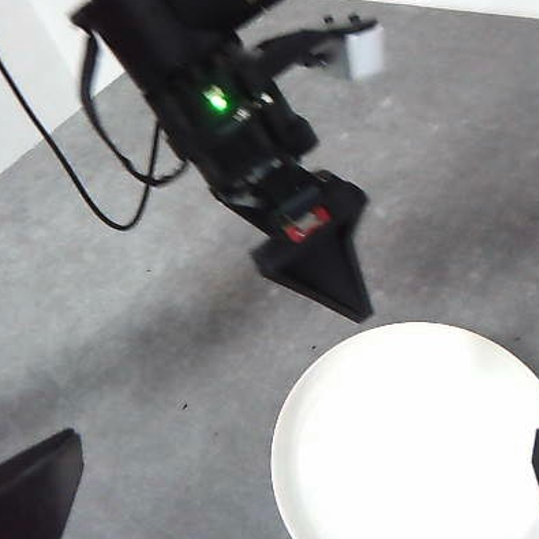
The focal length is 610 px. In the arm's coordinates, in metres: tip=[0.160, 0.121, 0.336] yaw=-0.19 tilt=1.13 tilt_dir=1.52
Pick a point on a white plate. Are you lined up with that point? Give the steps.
White plate: pixel (412, 467)
Where the gripper would land if lowered straight down: below the image
Gap right in the image ≈ -0.007 m
Gap up in the image ≈ 0.149 m
Image right, in the arm's axes = (cos(yaw), sin(yaw)) = (cos(-0.19), sin(-0.19)) = (0.982, -0.189)
Image up, in the arm's axes = (-sin(yaw), cos(yaw)) = (0.189, 0.982)
Move = gap right × image right + gap up × image up = -0.007 × (0.982, -0.189) + 0.149 × (0.189, 0.982) = (0.021, 0.148) m
Target = tip + move = (0.160, 0.121) + (0.021, 0.148) = (0.181, 0.269) m
Length of the move = √(0.021² + 0.148²) = 0.149 m
Lined up (within 0.02 m)? 0.149 ≥ 0.02, so no
